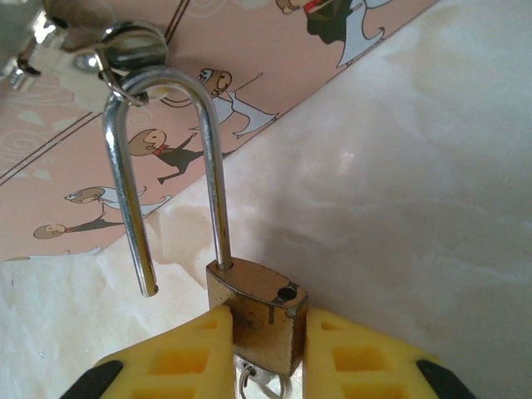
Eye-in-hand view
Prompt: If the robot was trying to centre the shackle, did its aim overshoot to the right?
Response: yes

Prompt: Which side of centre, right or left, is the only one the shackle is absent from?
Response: right

